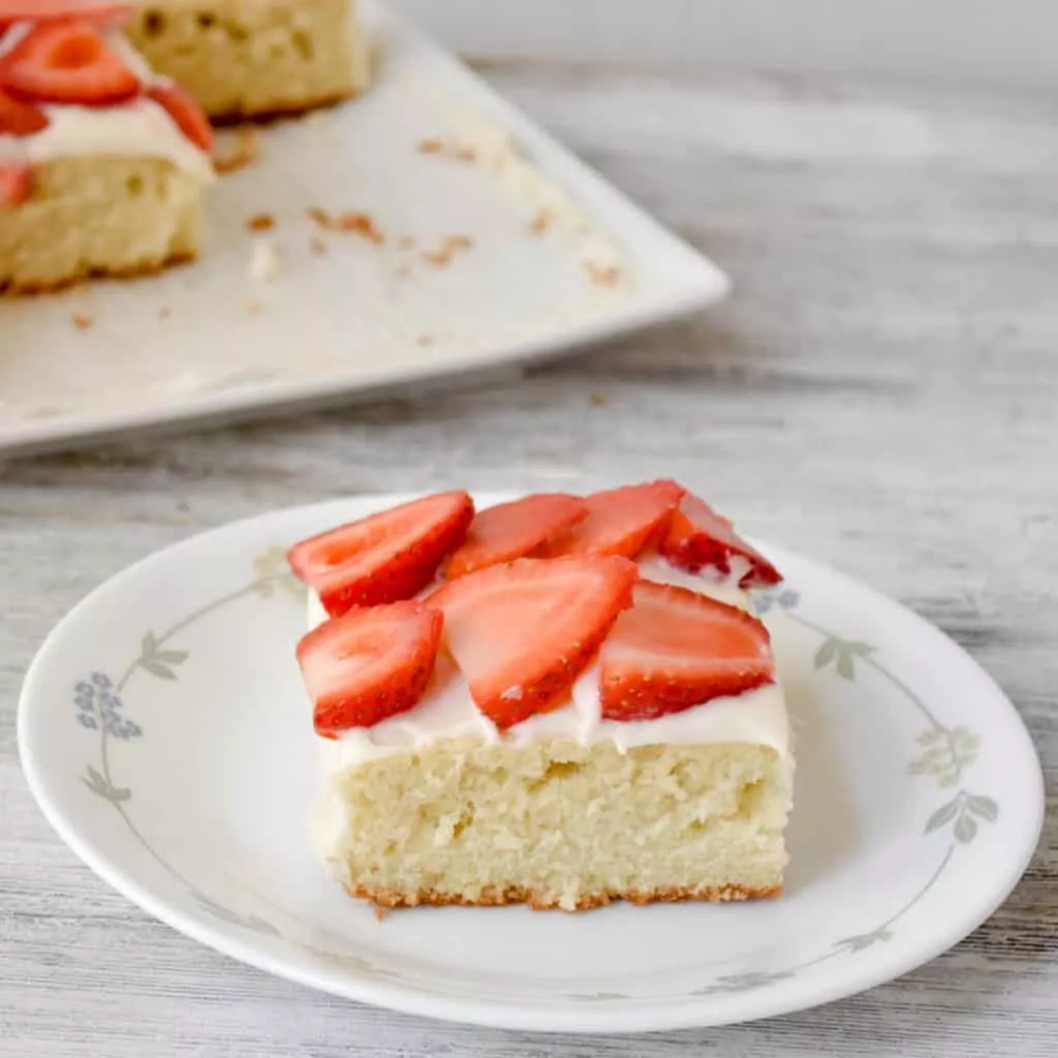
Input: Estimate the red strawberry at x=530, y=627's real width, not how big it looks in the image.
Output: 2.4 centimetres
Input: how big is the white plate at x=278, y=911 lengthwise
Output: 17.1 centimetres
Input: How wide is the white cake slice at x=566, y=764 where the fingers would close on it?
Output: 7.9 centimetres
